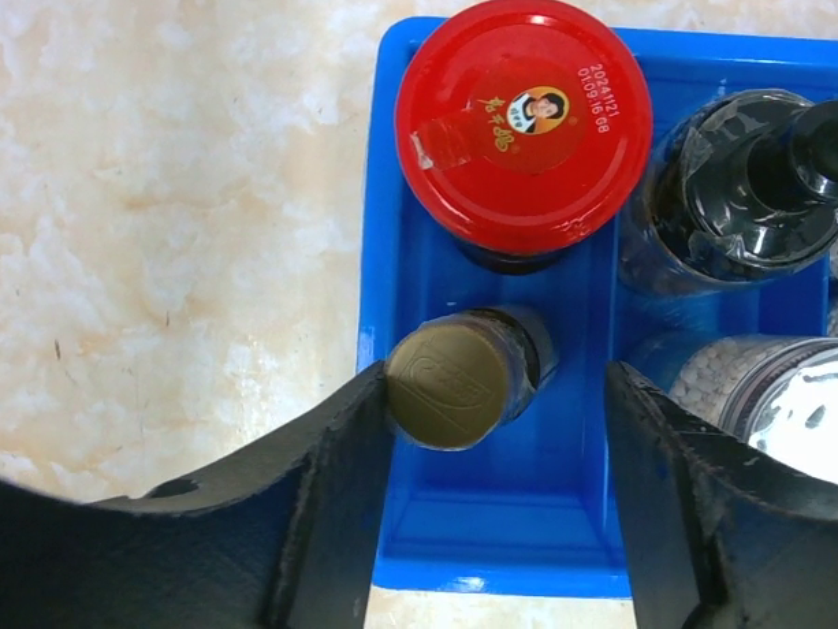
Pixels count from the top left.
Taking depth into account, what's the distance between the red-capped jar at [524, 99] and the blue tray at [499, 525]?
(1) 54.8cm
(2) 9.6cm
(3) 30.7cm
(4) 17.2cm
4
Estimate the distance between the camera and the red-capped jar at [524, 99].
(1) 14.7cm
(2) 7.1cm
1
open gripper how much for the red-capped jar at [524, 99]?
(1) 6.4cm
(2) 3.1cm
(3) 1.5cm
1
